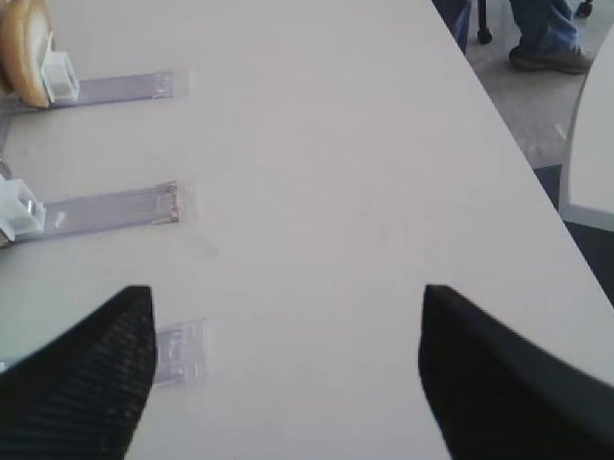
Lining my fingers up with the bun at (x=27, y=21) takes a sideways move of 209 millimetres left.
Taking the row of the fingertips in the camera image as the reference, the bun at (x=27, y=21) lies above it.
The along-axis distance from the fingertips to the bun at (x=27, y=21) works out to 340 millimetres.
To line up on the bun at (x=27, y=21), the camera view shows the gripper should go up.
